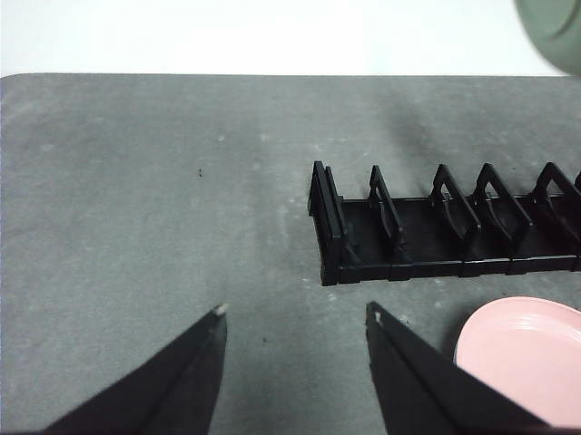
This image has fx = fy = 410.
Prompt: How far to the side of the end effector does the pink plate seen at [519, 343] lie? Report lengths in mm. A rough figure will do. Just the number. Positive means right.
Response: 216

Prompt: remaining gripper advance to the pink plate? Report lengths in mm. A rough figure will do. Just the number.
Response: 232

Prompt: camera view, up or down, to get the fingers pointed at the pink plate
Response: down

